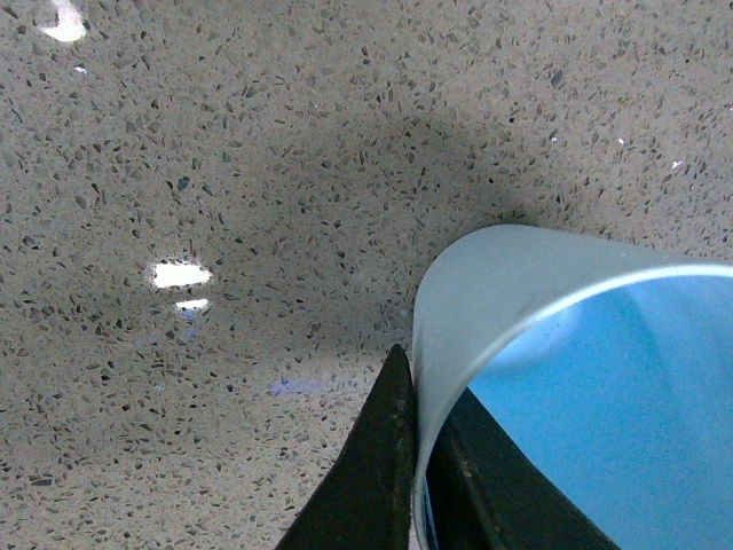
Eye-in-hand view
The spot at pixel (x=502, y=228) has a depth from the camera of 0.142 m.
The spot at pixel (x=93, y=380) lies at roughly 0.135 m from the camera.
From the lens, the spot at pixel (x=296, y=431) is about 0.155 m away.
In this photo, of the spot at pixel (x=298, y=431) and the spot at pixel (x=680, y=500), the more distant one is the spot at pixel (x=298, y=431).
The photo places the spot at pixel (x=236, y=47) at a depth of 0.124 m.
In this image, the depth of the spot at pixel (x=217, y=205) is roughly 0.132 m.
